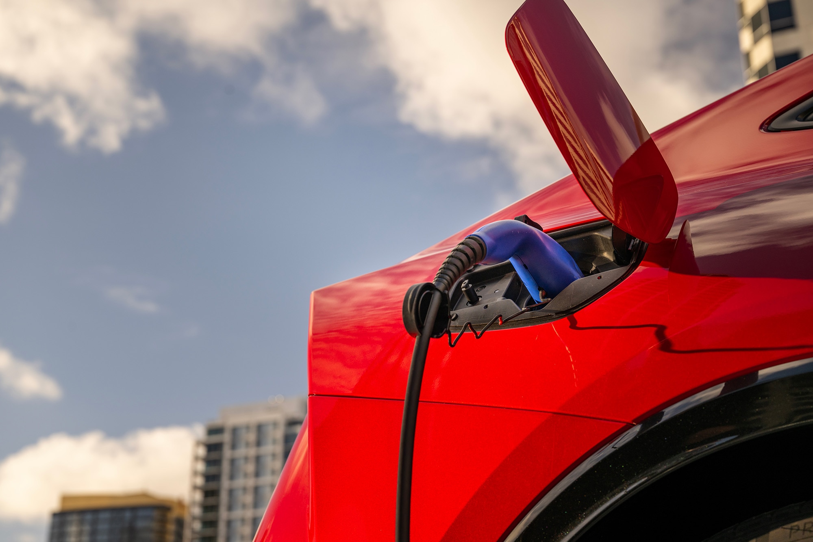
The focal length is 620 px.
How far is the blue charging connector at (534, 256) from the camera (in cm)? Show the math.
Edges: (481, 227), (567, 286)
Actual size ≈ 16.5 cm
Size in pixels = √((567 − 481)² + (286 − 227)²) = 104 px
Distance from the camera = focal length × actual size / size in pixels = 620 × 16.5 / 104 = 98.4 cm
